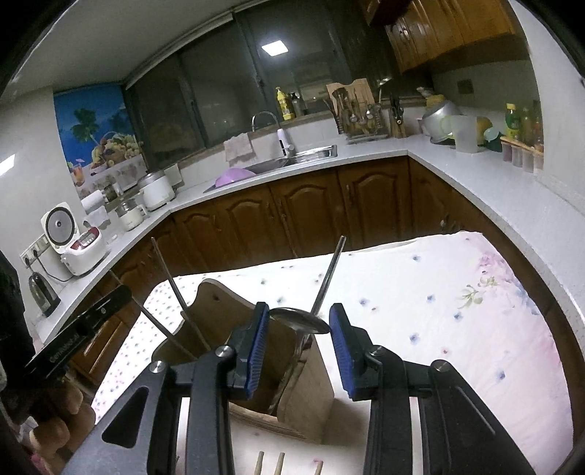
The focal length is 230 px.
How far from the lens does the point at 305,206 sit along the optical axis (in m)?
1.148

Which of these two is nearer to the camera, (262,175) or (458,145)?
(458,145)

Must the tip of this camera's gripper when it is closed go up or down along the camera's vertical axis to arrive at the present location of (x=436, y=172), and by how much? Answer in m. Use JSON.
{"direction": "up", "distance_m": 0.295}

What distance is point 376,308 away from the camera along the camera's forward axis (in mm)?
312

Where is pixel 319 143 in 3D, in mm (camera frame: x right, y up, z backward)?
(154, 743, -1427)

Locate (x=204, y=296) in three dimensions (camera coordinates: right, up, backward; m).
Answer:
(-0.075, -0.037, -0.170)

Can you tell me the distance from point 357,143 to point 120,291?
4.657 feet

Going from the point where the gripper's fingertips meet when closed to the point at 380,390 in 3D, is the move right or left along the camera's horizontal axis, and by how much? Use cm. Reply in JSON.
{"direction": "right", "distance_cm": 2.6}

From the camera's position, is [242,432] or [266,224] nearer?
[242,432]

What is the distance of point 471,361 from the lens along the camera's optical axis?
7.32 inches

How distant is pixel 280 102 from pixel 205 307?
1557 mm

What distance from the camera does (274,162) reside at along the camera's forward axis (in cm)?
143.1

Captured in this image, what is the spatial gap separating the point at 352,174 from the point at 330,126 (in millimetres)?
585

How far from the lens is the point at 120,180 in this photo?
147.9 centimetres

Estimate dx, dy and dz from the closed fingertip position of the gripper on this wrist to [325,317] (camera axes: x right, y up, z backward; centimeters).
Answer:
(4.2, -6.3, -19.7)

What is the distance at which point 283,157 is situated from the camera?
1.489 m

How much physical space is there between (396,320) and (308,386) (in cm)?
19.5

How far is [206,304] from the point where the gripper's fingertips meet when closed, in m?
0.089

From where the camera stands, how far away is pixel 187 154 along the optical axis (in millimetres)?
1764

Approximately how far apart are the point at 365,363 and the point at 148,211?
1.818m

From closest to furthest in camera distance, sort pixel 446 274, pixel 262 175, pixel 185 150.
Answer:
1. pixel 446 274
2. pixel 262 175
3. pixel 185 150

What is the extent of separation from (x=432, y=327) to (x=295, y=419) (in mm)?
223

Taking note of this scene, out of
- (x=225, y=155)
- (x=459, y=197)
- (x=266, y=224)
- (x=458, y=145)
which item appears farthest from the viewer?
(x=225, y=155)

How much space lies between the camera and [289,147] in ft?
4.499

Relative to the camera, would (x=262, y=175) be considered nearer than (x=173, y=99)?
Yes

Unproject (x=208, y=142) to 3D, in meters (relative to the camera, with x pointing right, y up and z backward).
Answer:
(-0.776, 0.944, -1.698)

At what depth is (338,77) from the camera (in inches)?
49.57
